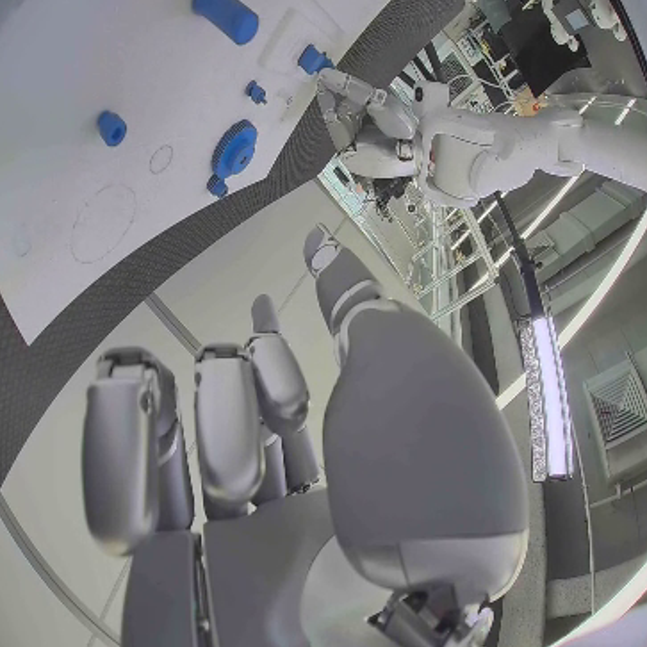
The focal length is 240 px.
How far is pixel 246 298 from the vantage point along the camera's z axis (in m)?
1.216

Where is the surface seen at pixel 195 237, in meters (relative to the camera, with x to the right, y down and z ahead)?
(-0.205, -0.113, 0.349)

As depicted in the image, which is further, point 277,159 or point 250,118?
point 277,159

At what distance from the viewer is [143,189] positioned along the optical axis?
0.547 ft

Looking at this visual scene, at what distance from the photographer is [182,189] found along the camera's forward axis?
224mm

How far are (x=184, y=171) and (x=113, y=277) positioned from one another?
11.9cm

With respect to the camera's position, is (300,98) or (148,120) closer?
(148,120)

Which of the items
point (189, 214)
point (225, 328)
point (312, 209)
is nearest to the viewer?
point (189, 214)

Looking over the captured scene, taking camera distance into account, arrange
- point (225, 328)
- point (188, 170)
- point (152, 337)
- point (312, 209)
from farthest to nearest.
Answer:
point (312, 209) → point (225, 328) → point (152, 337) → point (188, 170)

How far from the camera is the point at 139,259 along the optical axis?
23.7cm

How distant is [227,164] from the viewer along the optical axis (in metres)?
0.242

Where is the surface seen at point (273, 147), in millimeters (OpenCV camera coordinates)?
(-80, -228, 348)

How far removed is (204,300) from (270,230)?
47.3 cm

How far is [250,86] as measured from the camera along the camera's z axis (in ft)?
0.623

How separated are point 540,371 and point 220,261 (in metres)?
1.346

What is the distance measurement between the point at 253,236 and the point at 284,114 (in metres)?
1.022

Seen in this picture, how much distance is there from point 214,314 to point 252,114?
1.010 metres

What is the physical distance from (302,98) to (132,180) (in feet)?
0.820

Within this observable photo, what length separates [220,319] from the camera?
3.724ft

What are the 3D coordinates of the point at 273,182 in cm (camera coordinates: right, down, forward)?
(-10.9, -24.7, 49.2)

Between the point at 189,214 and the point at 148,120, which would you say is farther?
the point at 189,214

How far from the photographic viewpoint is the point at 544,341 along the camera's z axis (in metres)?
0.509

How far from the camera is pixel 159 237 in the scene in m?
0.251
